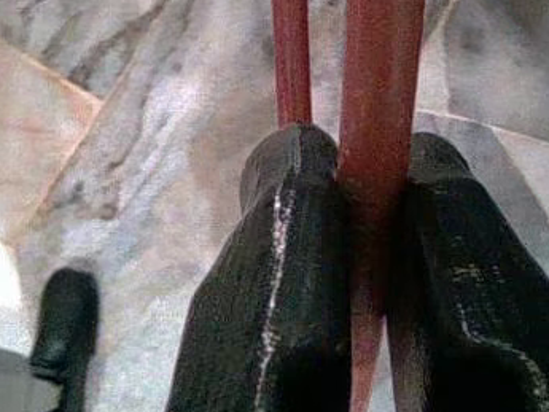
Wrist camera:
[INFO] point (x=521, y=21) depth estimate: 74.5cm
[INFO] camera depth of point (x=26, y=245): 77.2cm
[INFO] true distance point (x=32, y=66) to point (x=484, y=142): 54.9cm
